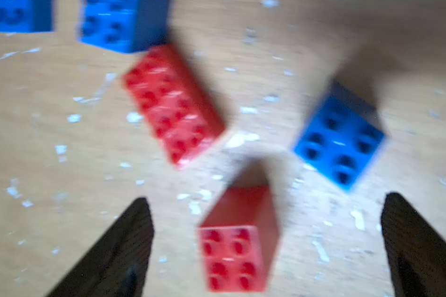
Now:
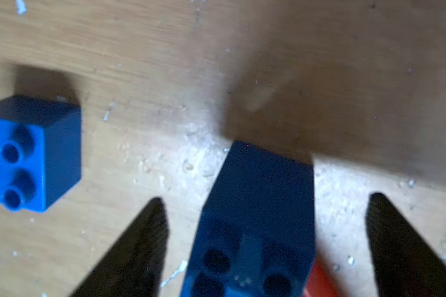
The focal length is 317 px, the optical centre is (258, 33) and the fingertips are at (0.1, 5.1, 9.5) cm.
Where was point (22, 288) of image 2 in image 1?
[24, 111]
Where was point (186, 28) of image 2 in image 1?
out of view
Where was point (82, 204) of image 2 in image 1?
[55, 47]
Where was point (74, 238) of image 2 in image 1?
[51, 70]
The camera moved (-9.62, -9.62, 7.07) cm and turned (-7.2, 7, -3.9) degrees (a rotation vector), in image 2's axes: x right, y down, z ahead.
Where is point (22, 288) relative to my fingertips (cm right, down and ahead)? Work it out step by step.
Match in image 1: (24, 111)
Lens distortion: small
With the camera's turn undone = (24, 111) rotated by (7.2, -7, 3.9) degrees = (-40, 57)
Disparity in y = 57 - 288 = -231 px
Pixels from centre = 57 - 33 = 24 px
Depth = (focal length * move down - pixels from centre * move ahead) / disparity = (317 * (-9.62) - 24 * 7.07) / (-231) = (-3049.54 - 169.68) / (-231) = -3219.22 / (-231) = 13.9 cm
Right of the camera ~ -10.4 cm
Down from the camera ~ 10.5 cm
Offset = (right, down, depth) - fingertips = (-10.4, 10.5, 13.9) - (0.1, 5.1, 9.5) = (-10.5, 5.4, 4.4) cm
Between the fingers? no
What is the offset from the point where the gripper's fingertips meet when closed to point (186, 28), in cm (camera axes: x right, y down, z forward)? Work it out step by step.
Match in image 1: out of view, so can't triangulate
Estimated depth ~ 11.6 cm
Right of the camera = (x - centre x) * depth / focal length = (186 - 258) * 11.6 / 317 = -2.6 cm
Down from the camera = (y - centre y) * depth / focal length = (28 - 33) * 11.6 / 317 = -0.2 cm
Offset = (right, down, depth) - fingertips = (-2.6, -0.2, 11.6) - (0.1, 5.1, 9.5) = (-2.7, -5.3, 2.1) cm
Between the fingers? no
